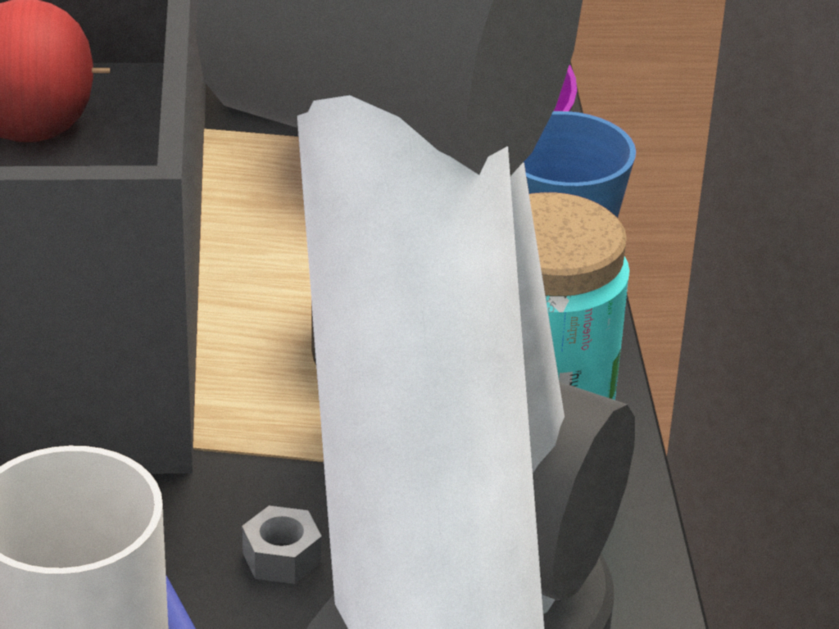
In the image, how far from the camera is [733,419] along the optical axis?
5.678ft

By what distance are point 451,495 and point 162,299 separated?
36.9 cm

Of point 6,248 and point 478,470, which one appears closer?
point 478,470

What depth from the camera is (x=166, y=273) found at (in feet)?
3.283

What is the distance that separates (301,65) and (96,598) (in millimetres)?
297

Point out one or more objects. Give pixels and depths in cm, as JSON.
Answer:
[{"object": "nut", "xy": [280, 531], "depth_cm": 103.0}]

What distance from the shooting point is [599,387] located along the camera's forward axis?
1.018 m

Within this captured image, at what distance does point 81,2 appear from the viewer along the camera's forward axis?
1.352 m

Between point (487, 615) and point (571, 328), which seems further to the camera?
point (571, 328)

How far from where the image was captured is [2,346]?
1.020 metres

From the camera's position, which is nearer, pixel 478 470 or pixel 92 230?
pixel 478 470

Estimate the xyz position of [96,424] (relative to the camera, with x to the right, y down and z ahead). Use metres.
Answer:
(-0.154, 0.052, 1.051)

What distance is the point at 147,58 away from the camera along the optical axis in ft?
4.520

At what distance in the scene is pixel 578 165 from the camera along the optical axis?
1.218 m

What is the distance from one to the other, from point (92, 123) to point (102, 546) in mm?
426

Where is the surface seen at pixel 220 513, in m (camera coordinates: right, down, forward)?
(-0.094, 0.095, 1.049)

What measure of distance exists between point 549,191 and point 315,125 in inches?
19.14

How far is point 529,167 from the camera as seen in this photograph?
3.986 ft
